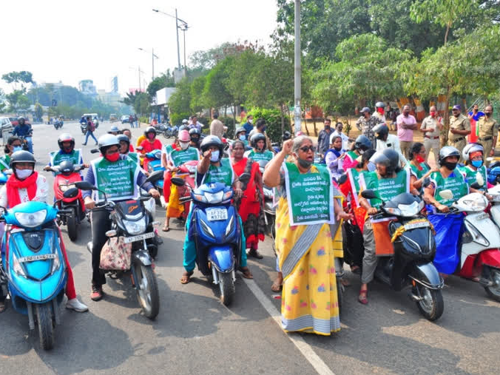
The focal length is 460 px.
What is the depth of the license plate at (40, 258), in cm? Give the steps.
Opposite edges: (18, 260), (57, 255)
Actual size: about 34.1 cm
Size in pixels = sqrt((57 - 18)^2 + (260 - 255)^2) = 39 px
Distance from the camera = focal length * actual size / size in pixels = 460 * 34.1 / 39 = 402.2 cm
